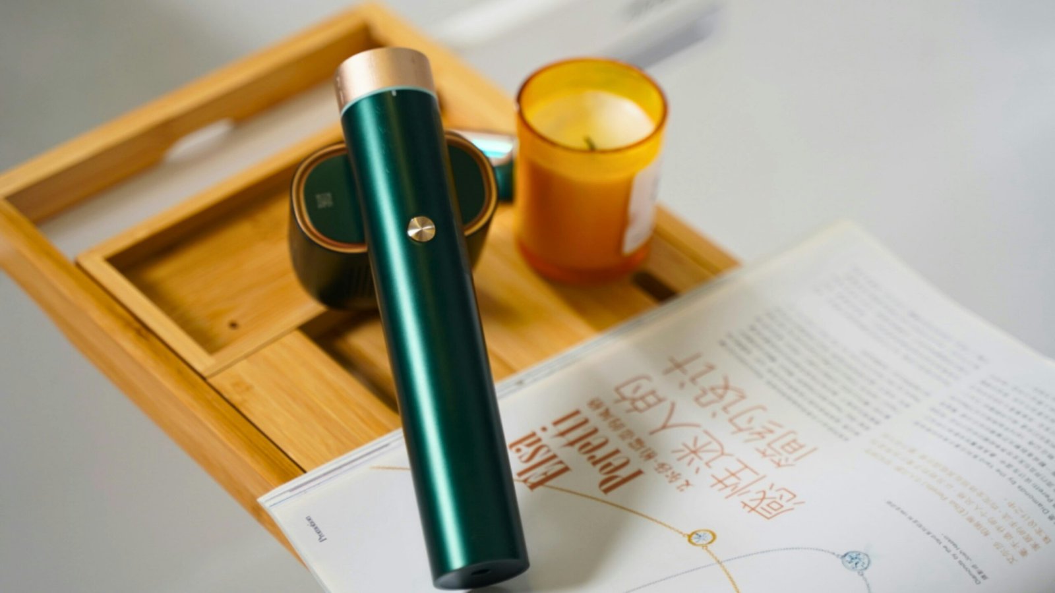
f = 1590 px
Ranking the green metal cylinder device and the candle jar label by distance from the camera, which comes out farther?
The candle jar label
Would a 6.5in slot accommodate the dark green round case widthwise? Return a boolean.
True
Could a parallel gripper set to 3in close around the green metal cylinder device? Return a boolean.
True
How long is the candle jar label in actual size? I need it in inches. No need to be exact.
Roughly 2in
